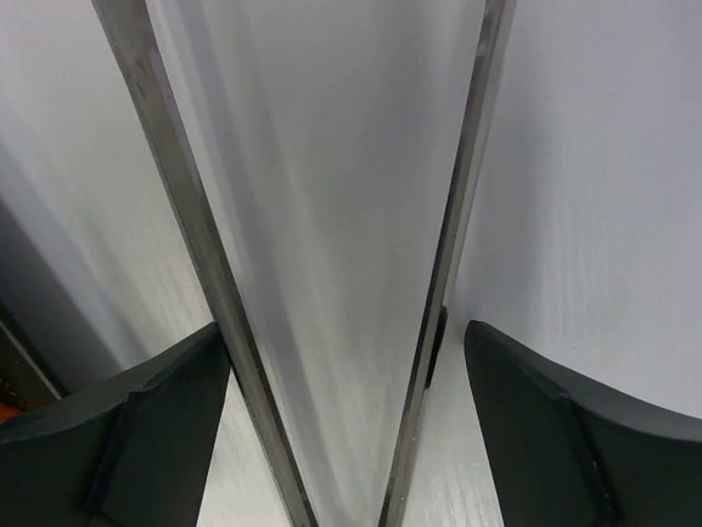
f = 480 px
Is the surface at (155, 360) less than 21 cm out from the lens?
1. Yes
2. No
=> 1
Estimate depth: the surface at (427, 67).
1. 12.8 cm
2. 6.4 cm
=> 1
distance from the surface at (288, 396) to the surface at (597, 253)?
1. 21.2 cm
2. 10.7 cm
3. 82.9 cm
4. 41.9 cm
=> 2
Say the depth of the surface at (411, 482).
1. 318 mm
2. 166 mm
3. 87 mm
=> 2
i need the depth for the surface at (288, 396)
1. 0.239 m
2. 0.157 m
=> 2
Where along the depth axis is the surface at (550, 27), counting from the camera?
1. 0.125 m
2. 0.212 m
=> 1
